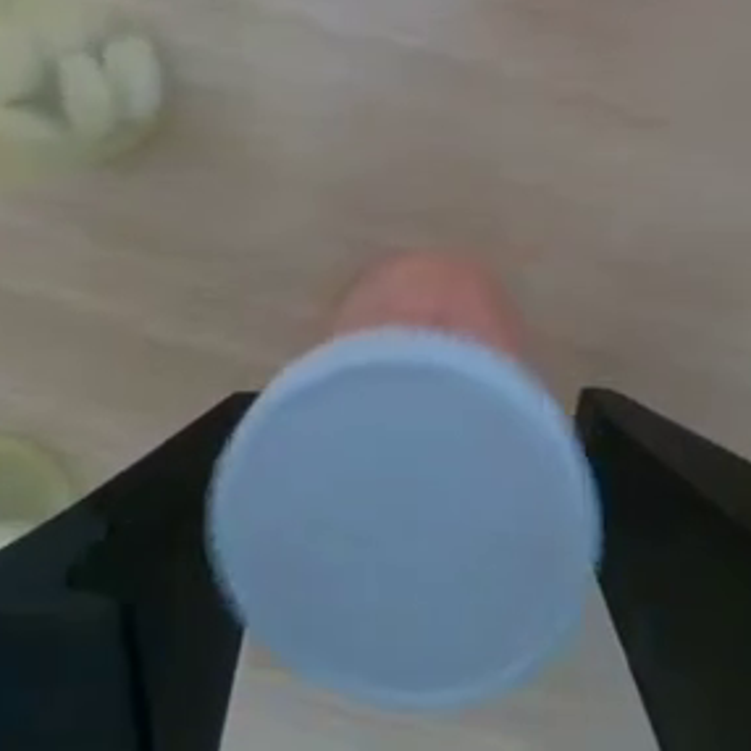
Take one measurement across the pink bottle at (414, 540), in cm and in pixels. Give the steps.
Real span ≈ 3.3 cm
Endpoints: (317, 350), (494, 696)
Span in the image = sqrt((494 - 317)^2 + (696 - 350)^2) = 389 px
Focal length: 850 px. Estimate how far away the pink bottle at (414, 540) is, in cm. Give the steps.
Depth = focal length * real span / span in the image = 850 * 3.3 / 389 = 7.2 cm
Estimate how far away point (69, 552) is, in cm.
6.4
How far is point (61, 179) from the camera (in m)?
0.130
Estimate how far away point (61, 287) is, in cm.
13.3
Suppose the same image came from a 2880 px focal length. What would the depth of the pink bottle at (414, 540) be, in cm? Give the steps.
Depth = focal length * real span / span in the image = 2880 * 3.3 / 389 = 24.4 cm
